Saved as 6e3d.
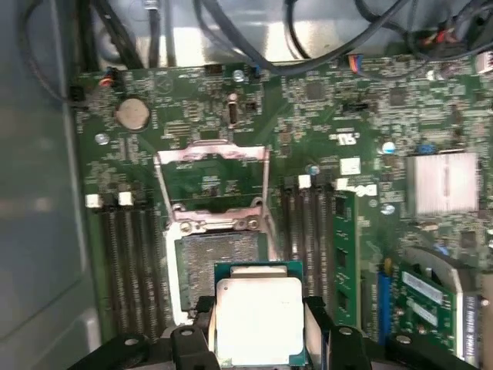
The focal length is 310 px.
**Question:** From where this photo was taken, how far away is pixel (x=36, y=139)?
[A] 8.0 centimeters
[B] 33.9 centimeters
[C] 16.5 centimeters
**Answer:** [C]

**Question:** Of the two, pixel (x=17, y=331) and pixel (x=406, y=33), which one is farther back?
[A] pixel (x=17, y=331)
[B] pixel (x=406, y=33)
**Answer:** [B]

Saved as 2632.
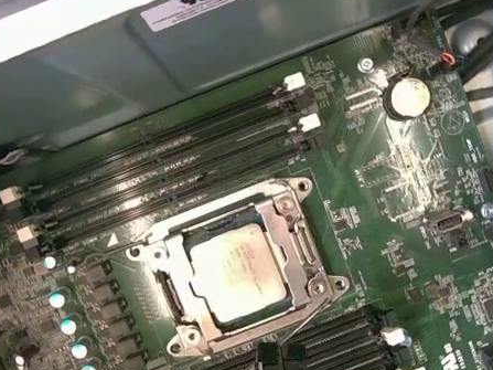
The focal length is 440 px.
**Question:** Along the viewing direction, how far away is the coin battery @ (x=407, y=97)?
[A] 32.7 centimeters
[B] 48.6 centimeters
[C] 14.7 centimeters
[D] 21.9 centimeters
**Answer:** [D]

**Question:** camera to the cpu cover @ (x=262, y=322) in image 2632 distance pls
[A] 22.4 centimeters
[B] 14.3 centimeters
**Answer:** [A]

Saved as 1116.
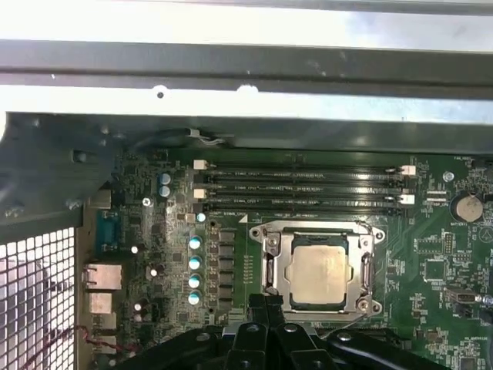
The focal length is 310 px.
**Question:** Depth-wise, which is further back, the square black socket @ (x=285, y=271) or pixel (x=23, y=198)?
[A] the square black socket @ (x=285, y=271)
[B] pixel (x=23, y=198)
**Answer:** [A]

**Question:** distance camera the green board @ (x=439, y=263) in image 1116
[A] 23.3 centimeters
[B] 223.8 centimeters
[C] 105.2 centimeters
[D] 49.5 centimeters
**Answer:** [A]

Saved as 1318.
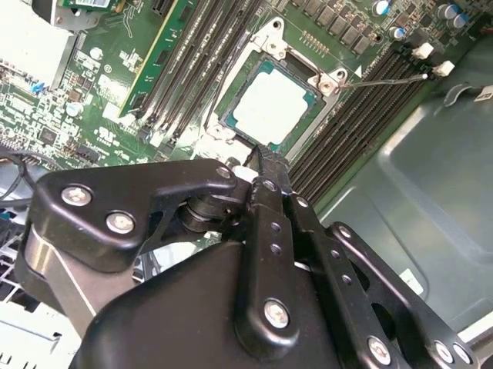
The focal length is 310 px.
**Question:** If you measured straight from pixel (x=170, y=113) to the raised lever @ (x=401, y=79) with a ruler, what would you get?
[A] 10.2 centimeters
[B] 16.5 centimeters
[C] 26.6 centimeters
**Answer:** [B]

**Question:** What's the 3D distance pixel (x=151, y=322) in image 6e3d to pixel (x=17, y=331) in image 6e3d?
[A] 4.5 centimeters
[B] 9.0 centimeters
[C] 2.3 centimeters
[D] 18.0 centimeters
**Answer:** [B]

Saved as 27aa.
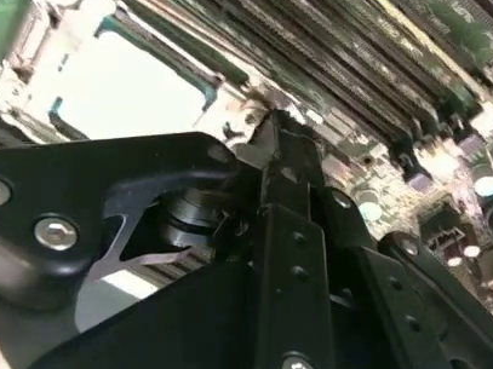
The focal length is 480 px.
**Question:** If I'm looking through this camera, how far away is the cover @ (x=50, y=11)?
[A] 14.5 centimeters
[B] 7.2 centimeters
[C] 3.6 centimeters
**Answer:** [A]

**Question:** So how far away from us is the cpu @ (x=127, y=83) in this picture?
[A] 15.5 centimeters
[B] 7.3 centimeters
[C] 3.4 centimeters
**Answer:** [A]

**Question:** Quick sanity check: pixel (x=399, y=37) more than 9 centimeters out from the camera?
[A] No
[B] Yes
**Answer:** [B]

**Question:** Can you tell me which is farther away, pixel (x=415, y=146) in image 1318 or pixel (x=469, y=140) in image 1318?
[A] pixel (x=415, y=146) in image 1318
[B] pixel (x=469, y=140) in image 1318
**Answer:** [A]

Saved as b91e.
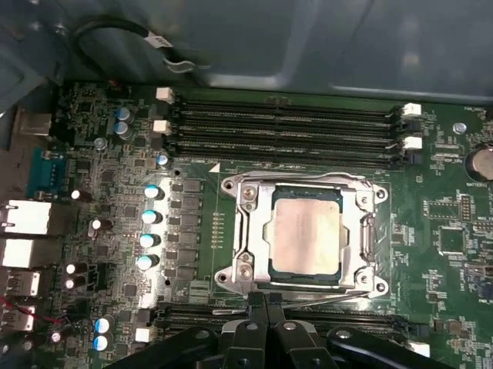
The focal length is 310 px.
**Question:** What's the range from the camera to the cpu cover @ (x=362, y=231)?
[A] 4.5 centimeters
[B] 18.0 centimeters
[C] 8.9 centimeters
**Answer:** [B]

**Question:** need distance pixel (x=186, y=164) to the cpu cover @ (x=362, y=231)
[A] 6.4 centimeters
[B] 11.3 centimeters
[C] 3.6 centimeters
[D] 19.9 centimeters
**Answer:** [B]

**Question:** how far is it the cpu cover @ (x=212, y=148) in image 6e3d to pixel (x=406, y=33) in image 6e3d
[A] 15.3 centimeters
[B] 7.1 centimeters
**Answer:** [A]

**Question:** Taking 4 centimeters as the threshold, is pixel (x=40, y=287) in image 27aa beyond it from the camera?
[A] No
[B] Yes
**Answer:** [B]

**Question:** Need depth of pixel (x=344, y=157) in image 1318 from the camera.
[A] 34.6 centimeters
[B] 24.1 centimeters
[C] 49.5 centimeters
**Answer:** [B]

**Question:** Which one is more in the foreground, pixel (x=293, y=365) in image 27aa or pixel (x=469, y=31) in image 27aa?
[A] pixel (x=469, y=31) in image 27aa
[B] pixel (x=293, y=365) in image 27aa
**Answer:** [B]

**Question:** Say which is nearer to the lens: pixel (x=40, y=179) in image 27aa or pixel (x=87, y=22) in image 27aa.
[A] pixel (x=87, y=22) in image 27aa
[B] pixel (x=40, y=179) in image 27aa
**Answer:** [B]

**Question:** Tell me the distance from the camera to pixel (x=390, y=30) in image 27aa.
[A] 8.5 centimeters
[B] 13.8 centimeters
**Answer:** [B]

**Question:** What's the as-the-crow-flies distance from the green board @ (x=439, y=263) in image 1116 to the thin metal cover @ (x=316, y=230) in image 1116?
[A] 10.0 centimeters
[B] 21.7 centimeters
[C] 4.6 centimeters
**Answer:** [A]

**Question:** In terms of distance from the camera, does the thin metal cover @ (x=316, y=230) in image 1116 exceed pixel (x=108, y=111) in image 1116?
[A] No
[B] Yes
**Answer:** [B]

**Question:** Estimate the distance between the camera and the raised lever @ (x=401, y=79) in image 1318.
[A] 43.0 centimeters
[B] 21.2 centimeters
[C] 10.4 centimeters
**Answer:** [B]

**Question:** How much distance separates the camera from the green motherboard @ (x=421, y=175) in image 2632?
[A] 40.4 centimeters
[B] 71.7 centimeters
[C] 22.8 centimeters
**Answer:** [C]

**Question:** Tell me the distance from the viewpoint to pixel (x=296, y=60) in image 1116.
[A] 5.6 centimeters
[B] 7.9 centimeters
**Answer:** [B]

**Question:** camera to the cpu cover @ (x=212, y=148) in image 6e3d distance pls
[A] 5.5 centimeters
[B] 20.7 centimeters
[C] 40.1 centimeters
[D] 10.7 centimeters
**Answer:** [B]

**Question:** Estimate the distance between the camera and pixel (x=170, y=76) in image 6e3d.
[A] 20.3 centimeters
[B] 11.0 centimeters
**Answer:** [A]

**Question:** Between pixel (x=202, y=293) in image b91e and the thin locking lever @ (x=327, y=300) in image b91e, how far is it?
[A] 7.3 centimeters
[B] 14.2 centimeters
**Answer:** [A]

